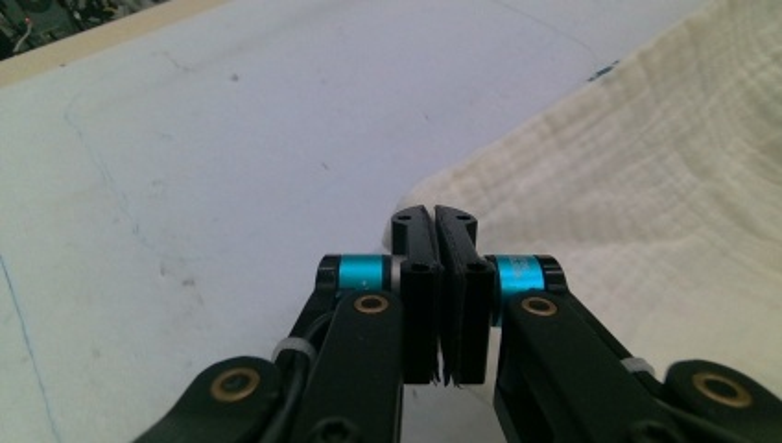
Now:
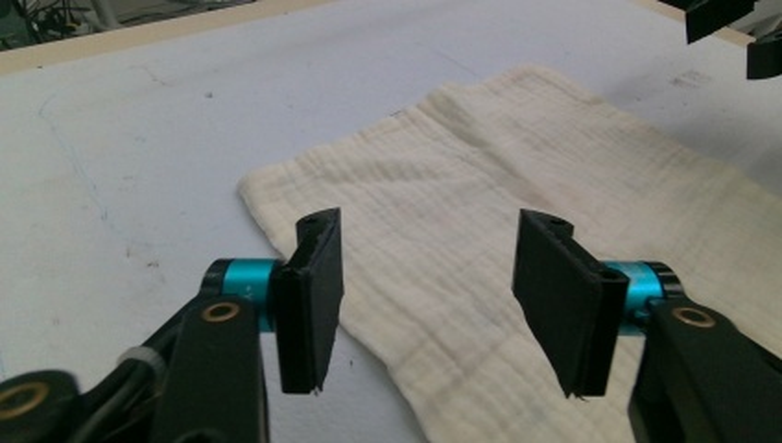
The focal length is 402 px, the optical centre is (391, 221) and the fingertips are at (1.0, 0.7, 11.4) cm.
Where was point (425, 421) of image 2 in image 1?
out of view
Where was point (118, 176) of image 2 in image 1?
[147, 181]
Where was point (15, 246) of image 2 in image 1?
[52, 269]
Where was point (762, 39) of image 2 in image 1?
out of view
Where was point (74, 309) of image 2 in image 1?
[113, 338]
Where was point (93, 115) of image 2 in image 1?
[118, 113]
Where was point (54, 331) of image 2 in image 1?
[95, 364]
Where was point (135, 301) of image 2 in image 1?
[173, 327]
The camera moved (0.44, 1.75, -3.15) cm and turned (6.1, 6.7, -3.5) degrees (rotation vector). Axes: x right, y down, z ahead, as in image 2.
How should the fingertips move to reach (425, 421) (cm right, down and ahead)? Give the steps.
In image 1: out of view, so can't triangulate
Depth by eye ≈ 15.7 cm
Right of the camera = (x - centre x) * depth / focal length = (425 - 391) * 15.7 / 402 = 1.3 cm
Down from the camera = (y - centre y) * depth / focal length = (421 - 221) * 15.7 / 402 = 7.8 cm
Offset = (right, down, depth) - fingertips = (1.3, 7.8, 15.7) - (1.0, 0.7, 11.4) = (0.3, 7.1, 4.3) cm
Between the fingers? no
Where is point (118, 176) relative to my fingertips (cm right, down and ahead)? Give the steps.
In image 1: (147, 181)
Lens distortion: small
Corrected for the turn = (147, 181) rotated by (-6.1, -6.7, 3.5) degrees = (81, 205)
Disparity in x = 81 - 118 = -37 px
Pixels from centre = 81 - 391 = -310 px
Depth = (focal length * move right - pixels from centre * move ahead) / disparity = (402 * 0.44 - (-310) * (-3.15)) / (-37) = (176.88 - 976.5) / (-37) = -799.62 / (-37) = 21.6 cm
Right of the camera ≈ -14.8 cm
Down from the camera ≈ -2.5 cm
Offset = (right, down, depth) - fingertips = (-14.8, -2.5, 21.6) - (1.0, 0.7, 11.4) = (-15.8, -3.2, 10.2) cm
Between the fingers? no
